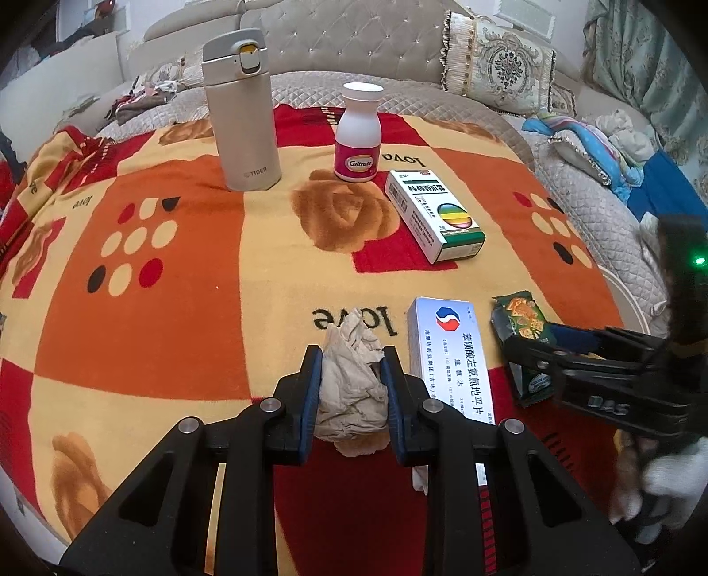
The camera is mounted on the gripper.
point (282, 221) depth estimate: 24.1 cm
viewer distance to point (159, 275): 19.8 cm
nearer to lens (point (302, 394) / point (290, 246)): point (302, 394)
distance camera to point (403, 60): 102.8 cm
farther item, point (261, 420) vs point (332, 187): point (332, 187)
